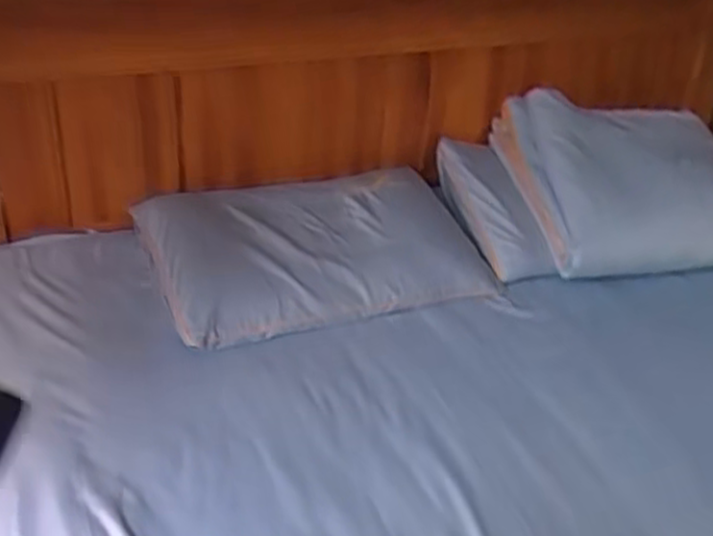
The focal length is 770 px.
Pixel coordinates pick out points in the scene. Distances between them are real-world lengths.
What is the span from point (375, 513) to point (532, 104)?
880mm

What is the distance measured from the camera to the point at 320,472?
113.6cm

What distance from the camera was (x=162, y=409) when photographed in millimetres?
1161

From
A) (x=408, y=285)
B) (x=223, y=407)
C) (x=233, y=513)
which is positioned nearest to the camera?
(x=233, y=513)

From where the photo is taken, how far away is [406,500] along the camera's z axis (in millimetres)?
1115

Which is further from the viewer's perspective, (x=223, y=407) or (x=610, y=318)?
(x=610, y=318)

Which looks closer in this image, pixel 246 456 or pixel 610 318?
pixel 246 456

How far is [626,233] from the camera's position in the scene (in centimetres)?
159.1

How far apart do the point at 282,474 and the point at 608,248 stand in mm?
845

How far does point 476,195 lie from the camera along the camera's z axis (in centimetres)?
159.9

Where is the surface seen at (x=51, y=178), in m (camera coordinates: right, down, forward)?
(-0.586, -0.171, 1.443)

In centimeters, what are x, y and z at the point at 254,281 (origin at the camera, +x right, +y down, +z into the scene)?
(-18.6, 2.4, 138.7)

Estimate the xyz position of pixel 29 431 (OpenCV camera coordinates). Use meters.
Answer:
(-0.474, 0.237, 1.093)

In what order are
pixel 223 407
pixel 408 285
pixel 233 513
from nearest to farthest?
pixel 233 513
pixel 223 407
pixel 408 285

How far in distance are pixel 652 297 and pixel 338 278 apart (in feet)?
2.023

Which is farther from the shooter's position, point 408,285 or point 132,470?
point 408,285

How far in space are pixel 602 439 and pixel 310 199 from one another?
26.18 inches

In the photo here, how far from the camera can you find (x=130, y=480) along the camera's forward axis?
1056 millimetres

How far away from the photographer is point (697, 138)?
67.05 inches

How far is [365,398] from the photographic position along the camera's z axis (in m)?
1.254

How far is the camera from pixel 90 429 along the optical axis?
112.1 centimetres

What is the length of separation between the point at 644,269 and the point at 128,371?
1019 millimetres

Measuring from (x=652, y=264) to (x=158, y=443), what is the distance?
1.034 meters
